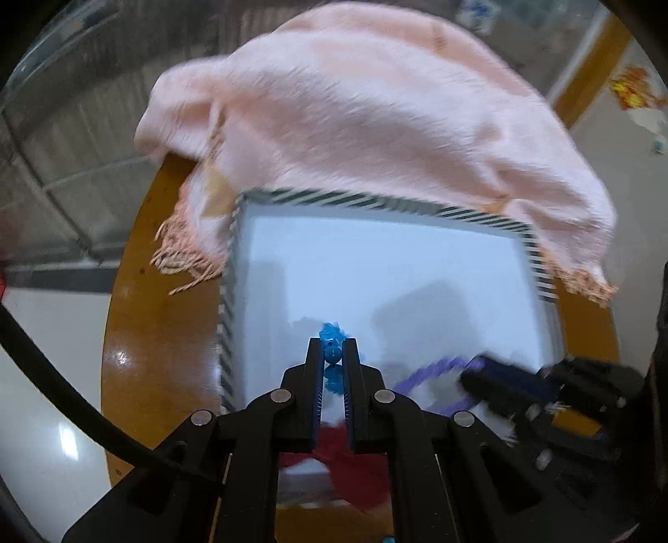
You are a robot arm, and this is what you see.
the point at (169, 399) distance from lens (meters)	0.15
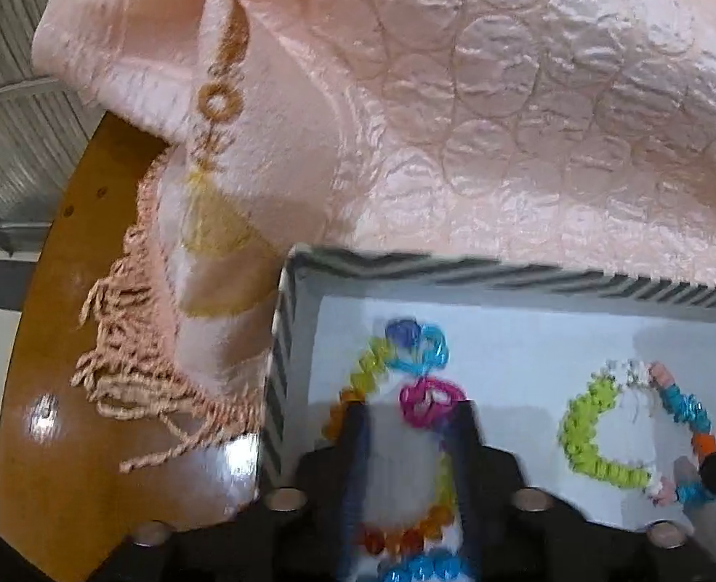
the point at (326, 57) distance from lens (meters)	0.15
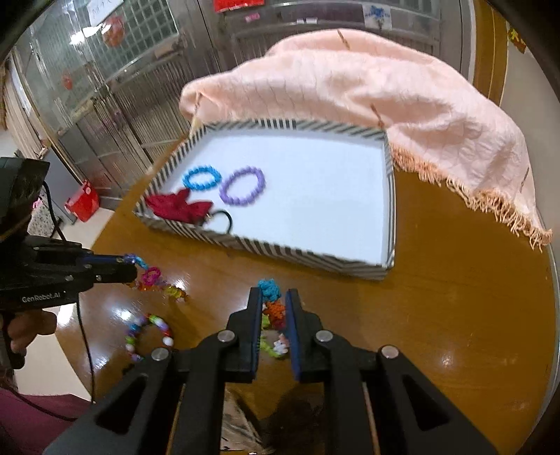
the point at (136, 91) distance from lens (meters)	0.71
